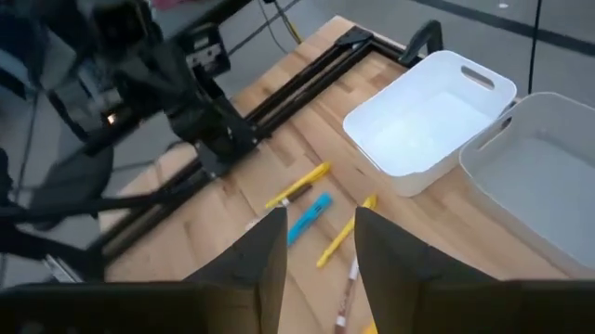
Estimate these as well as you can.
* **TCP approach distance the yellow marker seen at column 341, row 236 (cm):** 28.1
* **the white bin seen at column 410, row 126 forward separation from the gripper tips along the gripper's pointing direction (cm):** 38.7
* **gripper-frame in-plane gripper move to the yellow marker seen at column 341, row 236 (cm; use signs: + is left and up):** [-5.7, -19.0]
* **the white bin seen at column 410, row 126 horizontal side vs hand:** right
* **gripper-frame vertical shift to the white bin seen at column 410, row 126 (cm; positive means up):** -5.2
